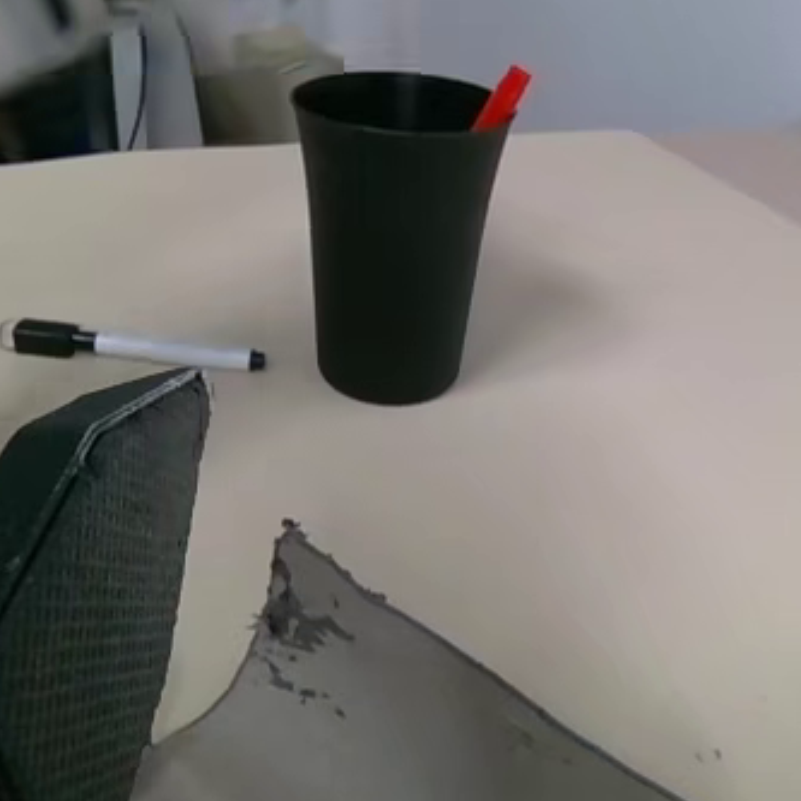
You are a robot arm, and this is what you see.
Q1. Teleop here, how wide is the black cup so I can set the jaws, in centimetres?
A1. 6.5

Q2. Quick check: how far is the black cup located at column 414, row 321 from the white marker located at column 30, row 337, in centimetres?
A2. 15.7

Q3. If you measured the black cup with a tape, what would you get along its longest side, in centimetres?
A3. 13.1

